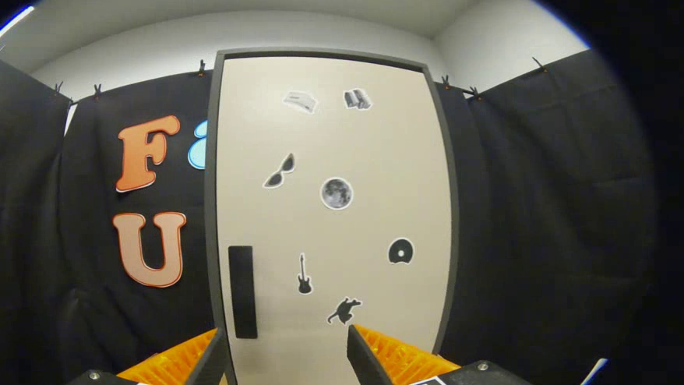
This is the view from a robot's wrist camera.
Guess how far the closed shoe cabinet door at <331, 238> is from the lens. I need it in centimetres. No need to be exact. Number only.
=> 33
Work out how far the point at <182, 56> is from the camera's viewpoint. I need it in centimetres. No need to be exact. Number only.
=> 108
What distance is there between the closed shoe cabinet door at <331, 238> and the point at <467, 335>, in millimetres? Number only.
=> 1126
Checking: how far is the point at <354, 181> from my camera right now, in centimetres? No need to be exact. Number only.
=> 34
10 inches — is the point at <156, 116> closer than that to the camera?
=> nope
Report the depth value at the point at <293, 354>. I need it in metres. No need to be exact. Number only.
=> 0.29
